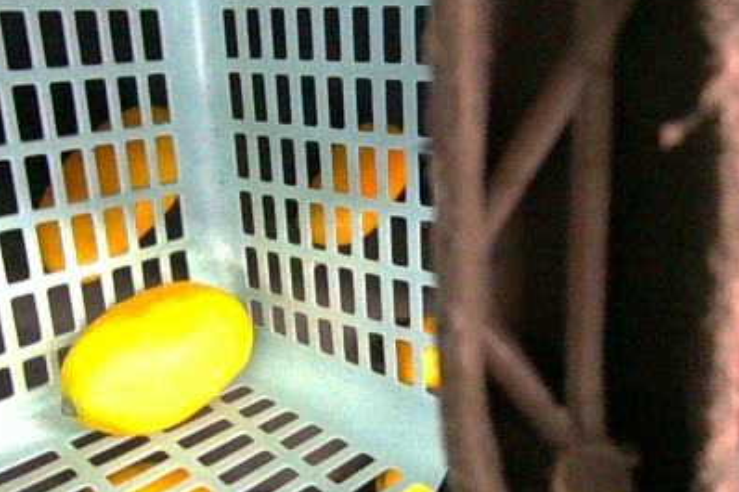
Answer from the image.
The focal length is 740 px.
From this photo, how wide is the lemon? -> 5.7 centimeters
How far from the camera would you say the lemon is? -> 30.3 centimeters
